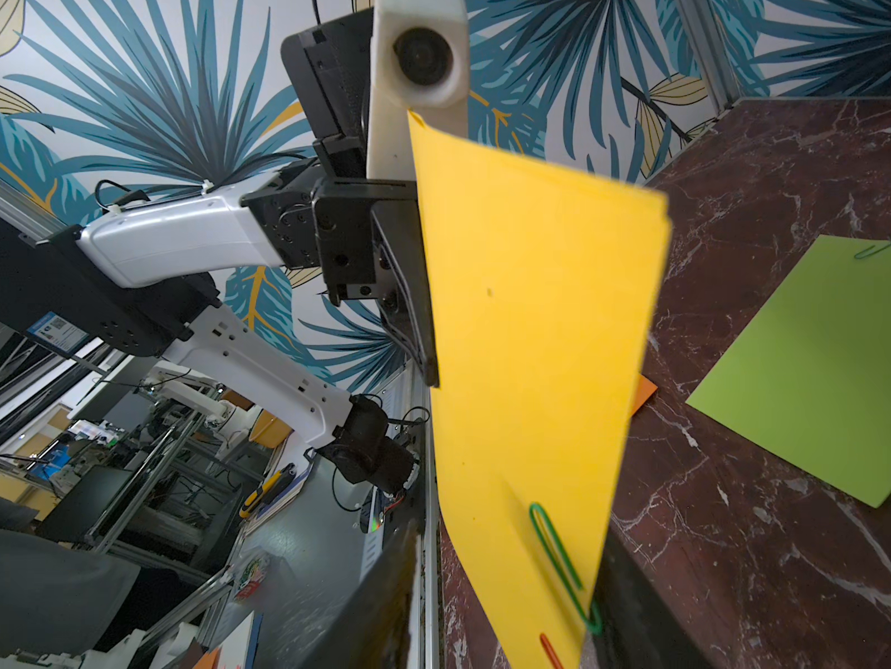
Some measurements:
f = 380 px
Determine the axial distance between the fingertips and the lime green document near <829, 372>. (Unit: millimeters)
194 mm
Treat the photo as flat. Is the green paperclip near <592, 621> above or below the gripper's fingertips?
Below
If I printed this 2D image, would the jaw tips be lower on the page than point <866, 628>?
No
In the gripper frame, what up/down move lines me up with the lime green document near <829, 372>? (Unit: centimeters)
Down by 7.5 cm
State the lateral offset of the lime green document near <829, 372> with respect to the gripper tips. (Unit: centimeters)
Right by 26.2 cm
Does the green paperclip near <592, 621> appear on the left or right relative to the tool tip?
Right
